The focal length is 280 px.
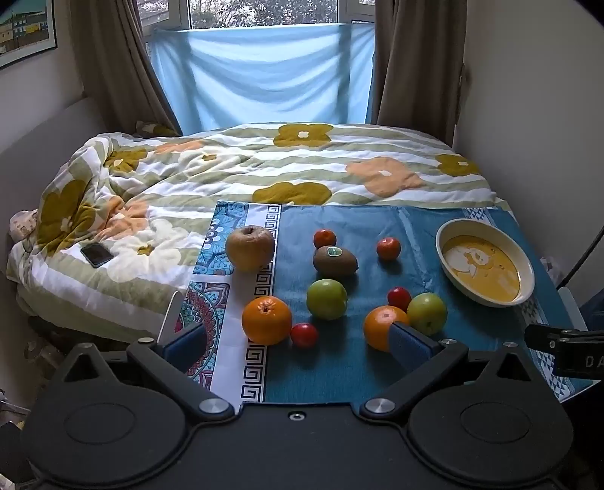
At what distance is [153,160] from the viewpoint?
1074mm

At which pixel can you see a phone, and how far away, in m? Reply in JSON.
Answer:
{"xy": [96, 254], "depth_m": 0.735}

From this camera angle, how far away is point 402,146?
1.15 meters

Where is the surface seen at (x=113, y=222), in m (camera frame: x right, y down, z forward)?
(-0.657, -0.141, 0.846)

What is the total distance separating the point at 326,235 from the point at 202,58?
1.53 m

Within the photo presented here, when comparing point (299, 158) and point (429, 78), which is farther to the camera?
point (429, 78)

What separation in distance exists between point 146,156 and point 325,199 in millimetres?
858

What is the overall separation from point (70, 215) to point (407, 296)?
1.07m

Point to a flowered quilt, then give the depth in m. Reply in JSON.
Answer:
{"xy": [264, 166], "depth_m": 1.068}

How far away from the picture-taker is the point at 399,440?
49 millimetres

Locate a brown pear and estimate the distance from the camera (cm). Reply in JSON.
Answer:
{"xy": [250, 248], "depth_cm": 38.9}

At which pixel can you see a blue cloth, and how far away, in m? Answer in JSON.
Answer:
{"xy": [332, 362], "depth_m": 0.323}

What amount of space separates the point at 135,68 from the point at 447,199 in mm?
1739

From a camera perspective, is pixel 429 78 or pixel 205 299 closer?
pixel 205 299

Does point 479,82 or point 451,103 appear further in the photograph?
point 451,103

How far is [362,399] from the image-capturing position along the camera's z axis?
28.8 cm

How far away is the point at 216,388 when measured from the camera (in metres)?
0.30

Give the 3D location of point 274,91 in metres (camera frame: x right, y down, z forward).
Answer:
(-0.136, -1.013, 1.446)

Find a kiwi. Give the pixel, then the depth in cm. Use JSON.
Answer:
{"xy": [335, 261], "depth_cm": 39.6}

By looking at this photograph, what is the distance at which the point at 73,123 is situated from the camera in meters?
1.00

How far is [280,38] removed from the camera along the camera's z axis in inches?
47.78

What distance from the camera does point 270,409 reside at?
6.3cm
